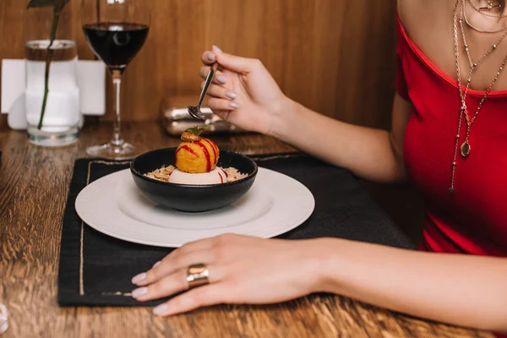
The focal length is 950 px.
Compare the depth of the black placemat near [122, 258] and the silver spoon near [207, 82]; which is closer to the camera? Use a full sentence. For the black placemat near [122, 258] versus the silver spoon near [207, 82], closer to the camera is the black placemat.
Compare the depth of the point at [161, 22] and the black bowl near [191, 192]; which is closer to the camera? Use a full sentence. For the point at [161, 22] versus the black bowl near [191, 192], closer to the camera is the black bowl near [191, 192].
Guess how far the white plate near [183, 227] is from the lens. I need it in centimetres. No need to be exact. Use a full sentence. The distance from the camera to the white plate near [183, 227] is 104 centimetres.
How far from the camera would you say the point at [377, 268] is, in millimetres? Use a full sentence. Along the camera's viewing axis, the point at [377, 268] is 935 millimetres out.
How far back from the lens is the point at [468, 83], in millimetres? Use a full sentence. Relative to the camera, the point at [468, 83] sits at a depth of 1181 millimetres.
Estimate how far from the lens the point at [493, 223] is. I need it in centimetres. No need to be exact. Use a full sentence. From the viewpoint of this photo, the point at [493, 223] is 116 centimetres away.
